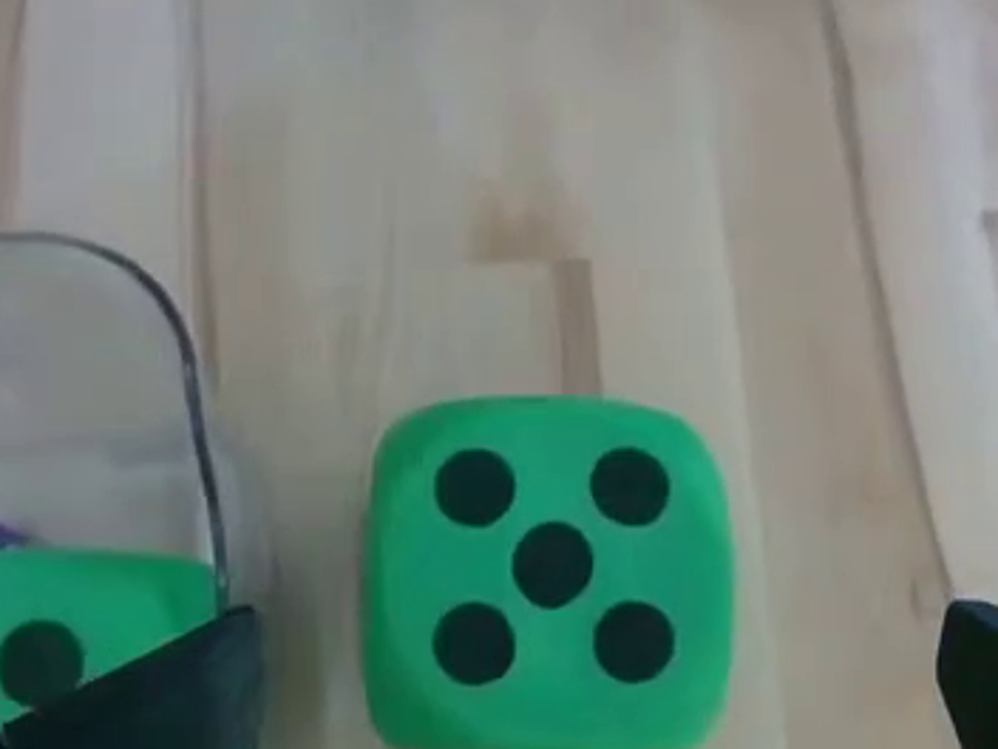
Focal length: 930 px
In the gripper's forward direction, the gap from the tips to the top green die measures 80 millimetres.
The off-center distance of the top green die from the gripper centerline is 8 millimetres left.
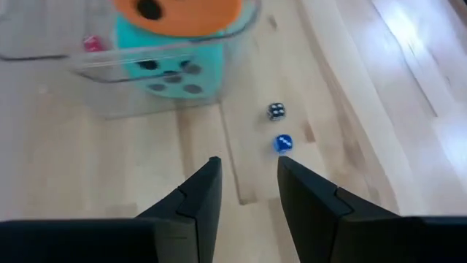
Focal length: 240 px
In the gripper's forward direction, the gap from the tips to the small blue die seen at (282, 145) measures 106 millimetres.
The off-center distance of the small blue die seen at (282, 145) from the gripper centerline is 37 millimetres right.
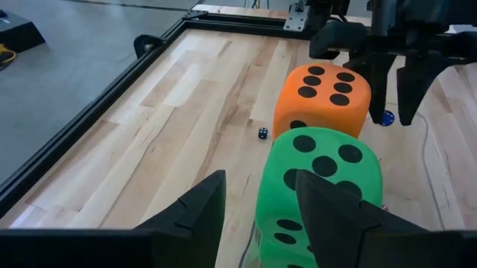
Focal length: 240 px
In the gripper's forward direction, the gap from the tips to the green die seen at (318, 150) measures 40 millimetres.
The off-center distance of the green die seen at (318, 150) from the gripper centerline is 38 millimetres right.
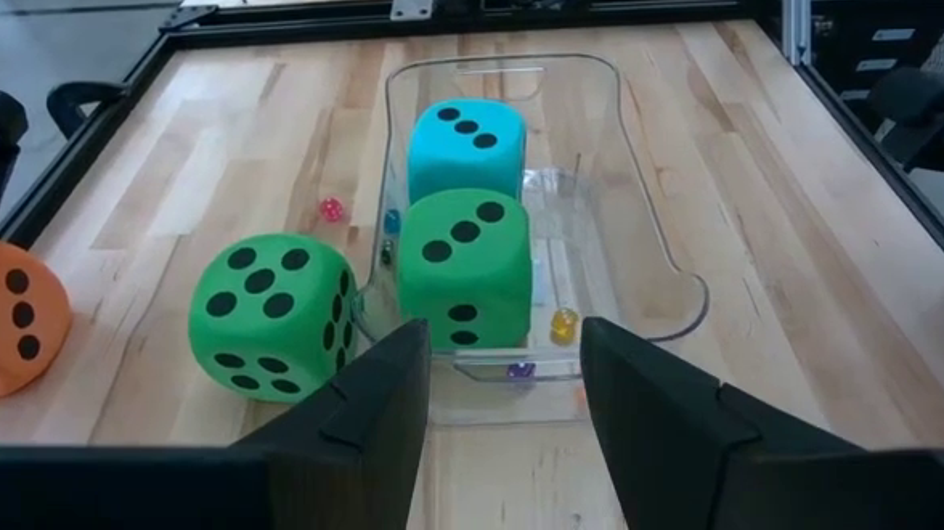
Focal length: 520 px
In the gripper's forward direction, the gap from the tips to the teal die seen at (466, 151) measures 260 millimetres.
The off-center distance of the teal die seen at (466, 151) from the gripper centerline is 8 millimetres left.
